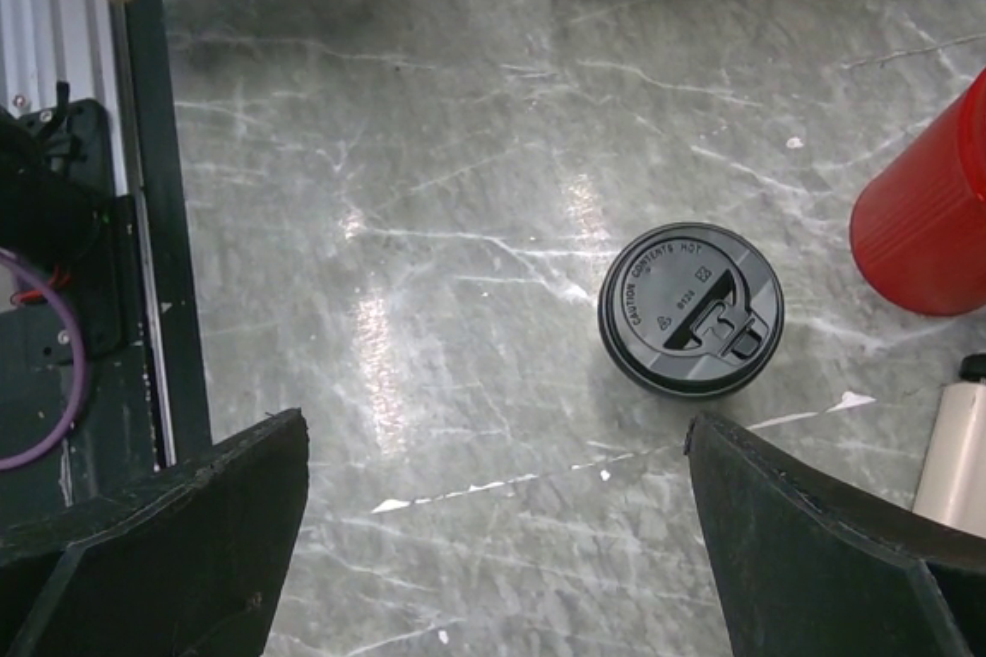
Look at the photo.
(1) Left or right of the claw is the red cup?
Solution: right
(2) Which way, and how far, should the hand shift sideways to be centered on the lid at pixel (690,303) (cm)?
Solution: right 8.6 centimetres
